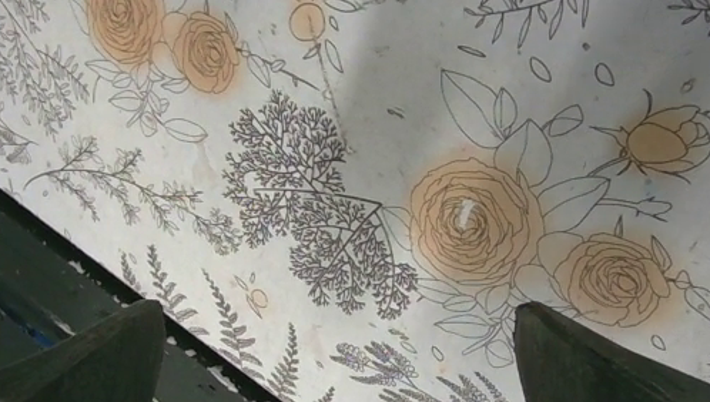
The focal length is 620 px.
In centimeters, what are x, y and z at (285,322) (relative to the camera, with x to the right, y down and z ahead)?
(-2.6, 4.6, 22.8)

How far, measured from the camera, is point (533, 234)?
173 millimetres

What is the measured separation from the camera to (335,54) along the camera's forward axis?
188 millimetres

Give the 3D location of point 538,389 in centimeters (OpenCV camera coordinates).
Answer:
(3.9, 4.1, 13.1)

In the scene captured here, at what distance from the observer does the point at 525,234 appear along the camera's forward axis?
174 millimetres

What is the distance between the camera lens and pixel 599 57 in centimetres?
15.3

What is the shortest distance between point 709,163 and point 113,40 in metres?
0.200

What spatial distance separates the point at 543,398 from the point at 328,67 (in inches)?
4.48

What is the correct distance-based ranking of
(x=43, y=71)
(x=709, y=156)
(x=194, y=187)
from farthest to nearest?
(x=43, y=71) → (x=194, y=187) → (x=709, y=156)

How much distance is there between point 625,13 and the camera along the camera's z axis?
14.8 cm

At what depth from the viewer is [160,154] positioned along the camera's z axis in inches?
9.32

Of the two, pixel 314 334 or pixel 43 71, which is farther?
pixel 43 71

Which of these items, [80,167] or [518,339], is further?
[80,167]

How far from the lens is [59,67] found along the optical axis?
9.89 inches

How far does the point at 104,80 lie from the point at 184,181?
51 millimetres

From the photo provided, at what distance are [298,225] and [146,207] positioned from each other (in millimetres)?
75

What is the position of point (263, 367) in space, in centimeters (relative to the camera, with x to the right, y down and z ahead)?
(-3.7, 6.6, 24.1)

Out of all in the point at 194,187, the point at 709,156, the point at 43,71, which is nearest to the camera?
the point at 709,156

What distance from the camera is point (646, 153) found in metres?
0.153

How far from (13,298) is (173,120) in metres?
0.168

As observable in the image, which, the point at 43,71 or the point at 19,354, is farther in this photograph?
the point at 19,354

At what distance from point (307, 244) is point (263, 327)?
0.044m

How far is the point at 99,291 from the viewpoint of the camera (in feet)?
0.920
